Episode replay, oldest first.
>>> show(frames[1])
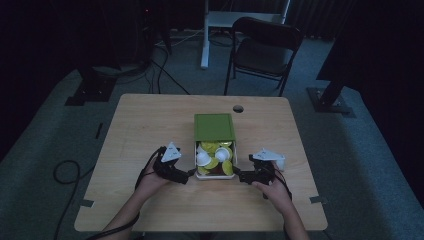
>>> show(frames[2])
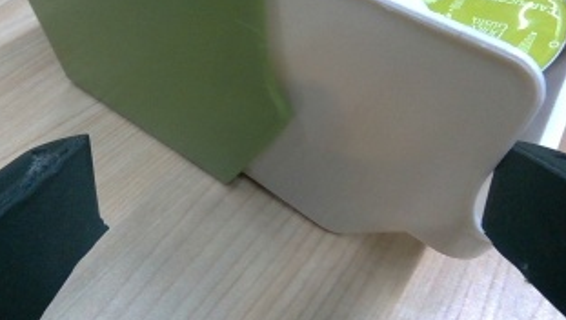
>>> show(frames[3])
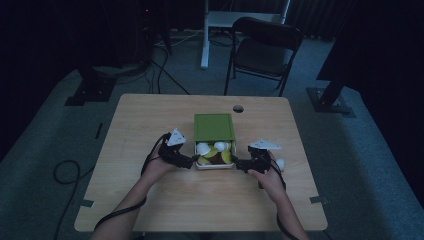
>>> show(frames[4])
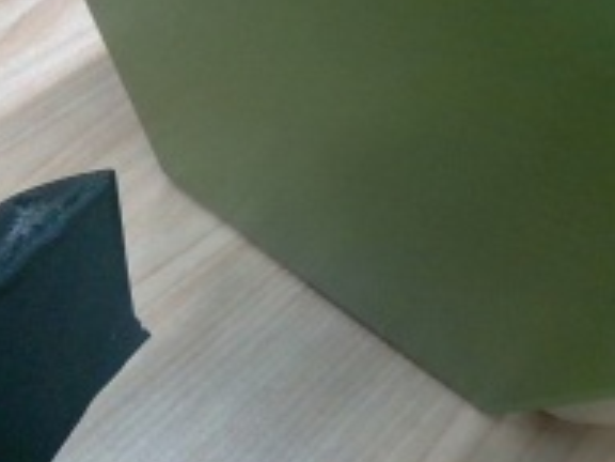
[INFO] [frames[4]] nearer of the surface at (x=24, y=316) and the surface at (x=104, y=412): the surface at (x=24, y=316)
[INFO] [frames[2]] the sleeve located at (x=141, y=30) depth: 13.5 cm
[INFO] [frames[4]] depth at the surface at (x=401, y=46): 9.4 cm
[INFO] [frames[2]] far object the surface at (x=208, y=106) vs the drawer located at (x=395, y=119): the surface at (x=208, y=106)
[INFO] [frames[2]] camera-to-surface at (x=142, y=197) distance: 17.9 cm
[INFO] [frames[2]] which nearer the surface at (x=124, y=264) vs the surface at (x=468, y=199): the surface at (x=468, y=199)
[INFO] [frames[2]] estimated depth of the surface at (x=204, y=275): 16.0 cm
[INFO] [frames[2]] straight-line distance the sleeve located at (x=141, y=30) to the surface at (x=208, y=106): 3.6 cm
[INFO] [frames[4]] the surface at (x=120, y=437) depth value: 17.8 cm
